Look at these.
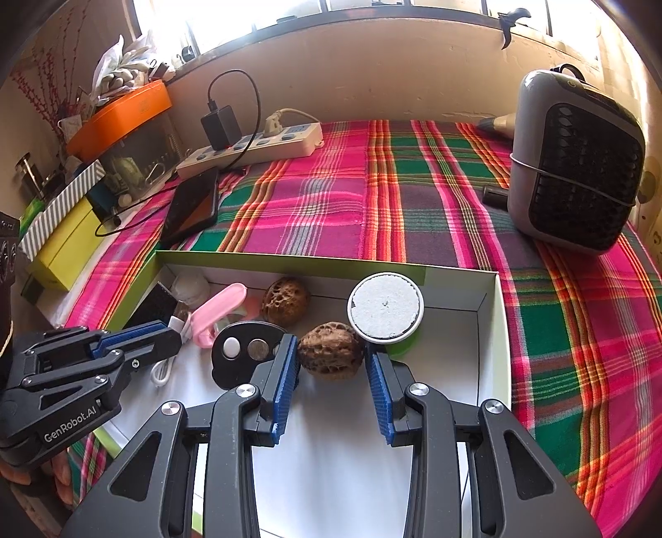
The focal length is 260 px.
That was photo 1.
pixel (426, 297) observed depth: 5.2 inches
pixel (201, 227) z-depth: 9.4 inches
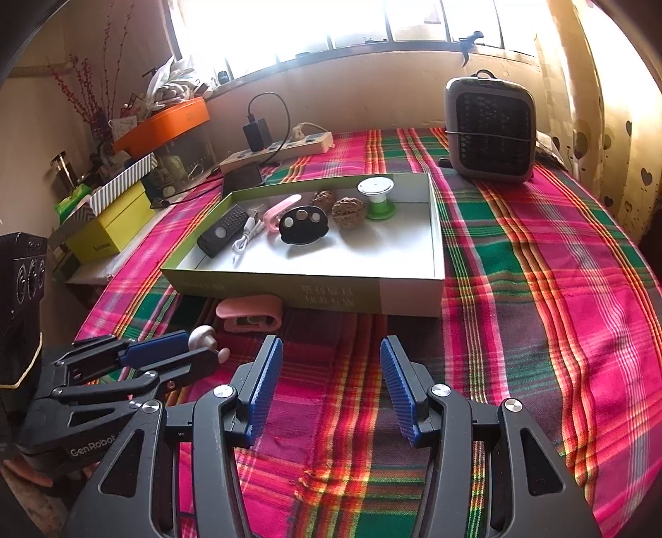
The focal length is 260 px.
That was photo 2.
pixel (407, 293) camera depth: 5.6 inches
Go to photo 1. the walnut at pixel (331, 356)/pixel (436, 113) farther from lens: pixel (436, 113)
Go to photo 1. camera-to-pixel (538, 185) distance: 4.7 inches
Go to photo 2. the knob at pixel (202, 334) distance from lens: 6.3 inches
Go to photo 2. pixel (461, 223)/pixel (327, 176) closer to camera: pixel (461, 223)
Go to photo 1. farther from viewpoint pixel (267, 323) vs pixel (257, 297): pixel (257, 297)
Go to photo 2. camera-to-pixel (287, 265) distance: 8.7 inches
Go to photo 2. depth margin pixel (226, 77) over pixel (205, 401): 16.6 inches
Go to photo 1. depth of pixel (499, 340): 3.5 inches
